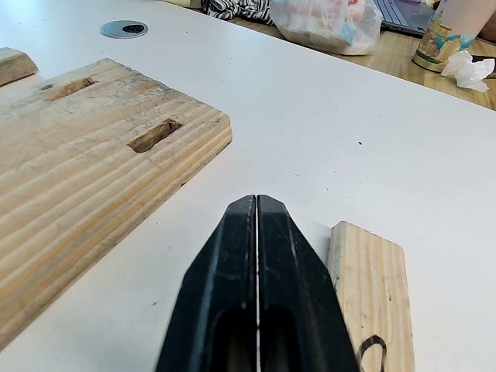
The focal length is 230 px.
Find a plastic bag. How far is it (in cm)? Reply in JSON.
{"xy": [336, 26], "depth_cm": 35.7}
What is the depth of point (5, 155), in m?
0.128
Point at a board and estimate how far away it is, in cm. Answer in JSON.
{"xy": [101, 142], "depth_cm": 14.4}
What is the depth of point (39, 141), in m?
0.138
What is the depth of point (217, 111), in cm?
18.4
